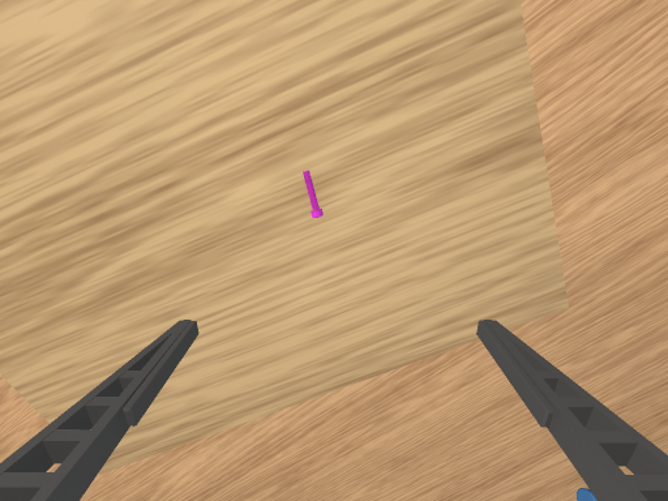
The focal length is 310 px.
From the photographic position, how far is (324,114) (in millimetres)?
147

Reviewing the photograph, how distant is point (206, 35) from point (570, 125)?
18.0 cm

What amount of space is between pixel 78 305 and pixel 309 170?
0.154 meters

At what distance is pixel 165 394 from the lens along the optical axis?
0.199m

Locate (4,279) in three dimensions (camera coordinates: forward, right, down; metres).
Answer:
(0.168, -0.181, 0.016)

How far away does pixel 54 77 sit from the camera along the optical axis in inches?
5.41

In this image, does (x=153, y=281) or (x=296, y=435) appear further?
(x=296, y=435)

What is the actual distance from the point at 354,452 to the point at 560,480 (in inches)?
6.79

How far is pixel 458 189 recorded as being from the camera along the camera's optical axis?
16.3 cm

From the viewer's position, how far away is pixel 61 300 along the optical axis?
0.174 metres

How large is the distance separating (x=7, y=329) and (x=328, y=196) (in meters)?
0.203

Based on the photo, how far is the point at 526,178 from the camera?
0.162 m

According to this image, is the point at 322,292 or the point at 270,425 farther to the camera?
the point at 270,425

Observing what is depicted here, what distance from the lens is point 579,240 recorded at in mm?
176

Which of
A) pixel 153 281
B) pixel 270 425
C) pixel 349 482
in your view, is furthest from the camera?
pixel 349 482

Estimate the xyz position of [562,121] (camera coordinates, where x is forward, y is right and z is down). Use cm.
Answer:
(15.4, 11.5, -6.5)

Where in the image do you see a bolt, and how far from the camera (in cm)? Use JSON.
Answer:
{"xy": [312, 196], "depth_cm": 15.6}

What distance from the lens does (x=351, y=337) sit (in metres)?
0.191
